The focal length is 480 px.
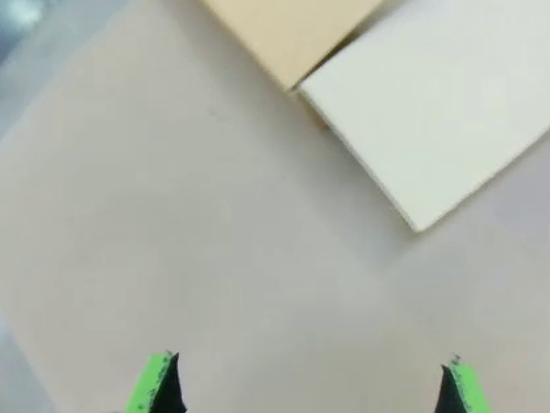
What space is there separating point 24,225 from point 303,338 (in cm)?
32.0

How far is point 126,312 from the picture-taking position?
0.427m

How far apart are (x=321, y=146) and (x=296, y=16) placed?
0.126m

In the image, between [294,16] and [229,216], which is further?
[229,216]

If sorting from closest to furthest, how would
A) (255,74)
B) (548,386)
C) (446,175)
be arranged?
1. (446,175)
2. (548,386)
3. (255,74)

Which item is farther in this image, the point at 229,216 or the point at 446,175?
the point at 229,216

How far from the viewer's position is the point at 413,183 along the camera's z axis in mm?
279

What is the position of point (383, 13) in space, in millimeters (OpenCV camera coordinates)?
(71, -128, 294)

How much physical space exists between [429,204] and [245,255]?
181 millimetres

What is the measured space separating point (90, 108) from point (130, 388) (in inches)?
11.16

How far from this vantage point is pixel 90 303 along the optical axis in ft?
1.436

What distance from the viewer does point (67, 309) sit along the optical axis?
0.444m

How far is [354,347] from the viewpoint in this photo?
1.233ft

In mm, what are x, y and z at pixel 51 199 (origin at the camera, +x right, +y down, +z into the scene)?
(-232, -11, 462)

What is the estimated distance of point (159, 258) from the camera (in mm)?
424

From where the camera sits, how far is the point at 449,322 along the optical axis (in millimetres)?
360

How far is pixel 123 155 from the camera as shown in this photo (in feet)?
1.459

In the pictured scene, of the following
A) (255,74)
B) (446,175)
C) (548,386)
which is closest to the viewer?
(446,175)

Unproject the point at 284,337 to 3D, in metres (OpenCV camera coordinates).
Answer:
(0.008, 0.110, 0.390)

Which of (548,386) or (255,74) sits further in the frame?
(255,74)

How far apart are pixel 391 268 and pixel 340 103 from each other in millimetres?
152

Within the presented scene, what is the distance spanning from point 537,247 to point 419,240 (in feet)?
0.333

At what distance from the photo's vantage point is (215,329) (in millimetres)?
405
